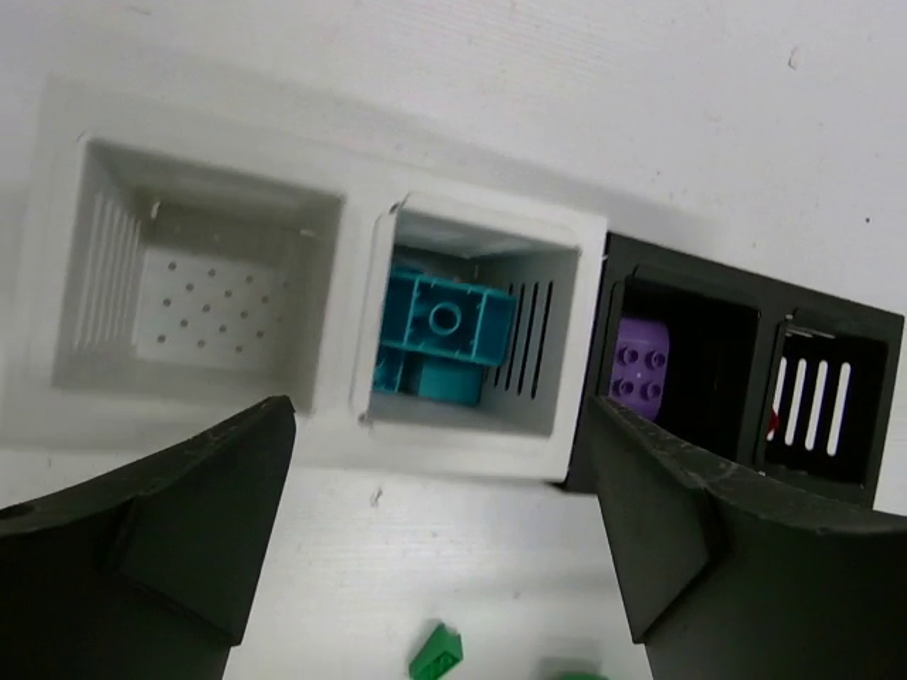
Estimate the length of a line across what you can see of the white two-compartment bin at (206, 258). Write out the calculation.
Physical span: about 18.6 cm
Edge pixels: (20, 259), (587, 349)
Span in pixels = sqrt((587 - 20)^2 + (349 - 259)^2) = 574 px
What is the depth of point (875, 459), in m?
0.282
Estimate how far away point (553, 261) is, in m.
0.232
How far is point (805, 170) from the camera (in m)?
0.430
